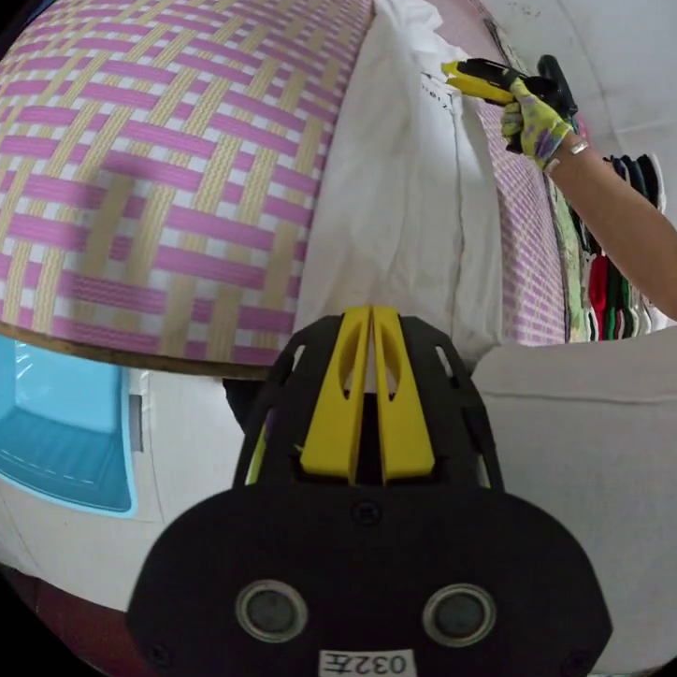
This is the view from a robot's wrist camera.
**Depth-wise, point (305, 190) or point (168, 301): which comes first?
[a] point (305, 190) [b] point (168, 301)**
[b]

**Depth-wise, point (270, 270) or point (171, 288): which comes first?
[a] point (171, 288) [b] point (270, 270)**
[a]

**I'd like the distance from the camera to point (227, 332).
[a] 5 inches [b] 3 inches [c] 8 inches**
[c]

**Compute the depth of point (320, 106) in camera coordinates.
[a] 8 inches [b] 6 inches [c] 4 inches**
[a]

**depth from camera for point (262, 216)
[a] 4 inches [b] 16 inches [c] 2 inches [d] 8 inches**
[d]

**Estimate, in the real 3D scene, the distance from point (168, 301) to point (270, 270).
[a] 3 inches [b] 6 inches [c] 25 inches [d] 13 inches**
[a]

